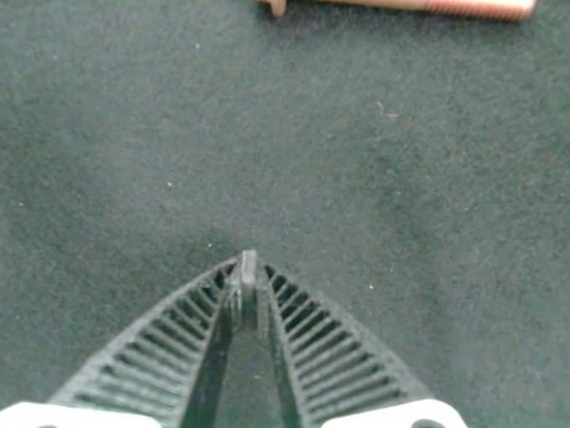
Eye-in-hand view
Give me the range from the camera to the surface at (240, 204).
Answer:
That's 13.8 cm.
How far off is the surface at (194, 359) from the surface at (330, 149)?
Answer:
My estimate is 6.7 cm.
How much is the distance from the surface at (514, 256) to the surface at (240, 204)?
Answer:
7.3 cm
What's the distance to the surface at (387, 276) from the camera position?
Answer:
Somewhere near 13.0 cm.
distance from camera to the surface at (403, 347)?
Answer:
I'd say 12.8 cm.
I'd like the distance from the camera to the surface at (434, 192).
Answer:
It's roughly 12.9 cm from the lens.
